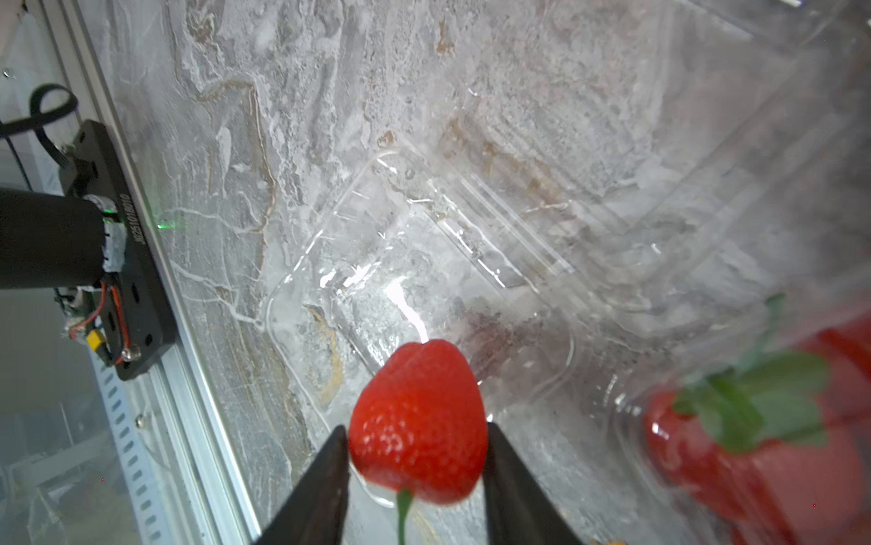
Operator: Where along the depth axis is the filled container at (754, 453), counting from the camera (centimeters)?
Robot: 7.0 cm.
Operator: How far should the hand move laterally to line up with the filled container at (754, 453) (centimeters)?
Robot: Right by 7.7 cm.
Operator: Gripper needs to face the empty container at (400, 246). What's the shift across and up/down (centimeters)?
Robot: Left by 1.0 cm and up by 3.2 cm.
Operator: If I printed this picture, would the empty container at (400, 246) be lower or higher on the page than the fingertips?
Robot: Higher.
